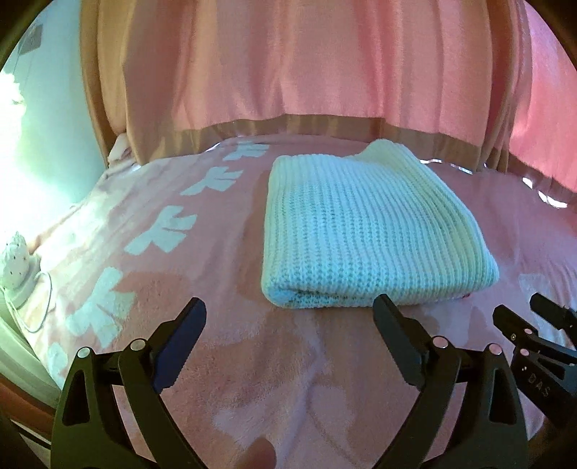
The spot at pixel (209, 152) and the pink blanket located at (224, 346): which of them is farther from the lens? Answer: spot at pixel (209, 152)
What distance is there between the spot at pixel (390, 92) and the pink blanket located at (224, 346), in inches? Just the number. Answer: 19.4
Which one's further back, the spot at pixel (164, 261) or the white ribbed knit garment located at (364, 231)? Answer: spot at pixel (164, 261)
